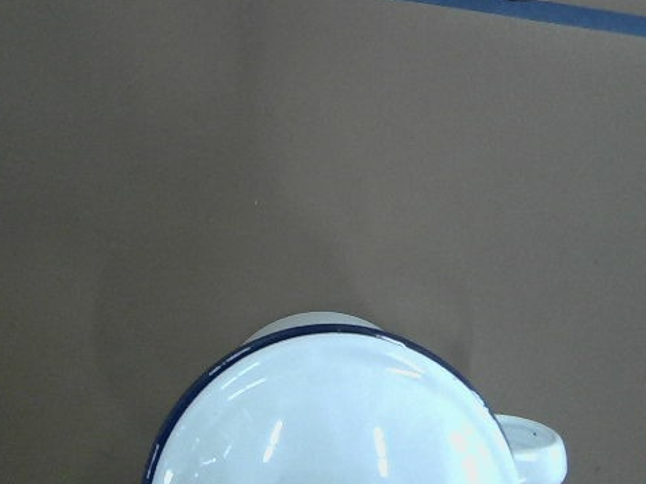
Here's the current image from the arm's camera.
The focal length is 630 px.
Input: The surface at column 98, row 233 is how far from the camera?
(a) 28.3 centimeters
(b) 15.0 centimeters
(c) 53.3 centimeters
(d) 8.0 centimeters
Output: a
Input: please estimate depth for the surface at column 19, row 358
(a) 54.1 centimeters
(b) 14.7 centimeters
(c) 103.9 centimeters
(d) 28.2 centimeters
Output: d
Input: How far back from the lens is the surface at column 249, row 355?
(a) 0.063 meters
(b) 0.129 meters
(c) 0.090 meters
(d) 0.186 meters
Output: d
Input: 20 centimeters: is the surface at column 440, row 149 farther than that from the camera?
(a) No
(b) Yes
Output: b
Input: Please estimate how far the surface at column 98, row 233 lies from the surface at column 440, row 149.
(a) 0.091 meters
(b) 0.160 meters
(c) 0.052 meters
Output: b
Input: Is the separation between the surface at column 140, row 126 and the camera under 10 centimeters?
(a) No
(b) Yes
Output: a
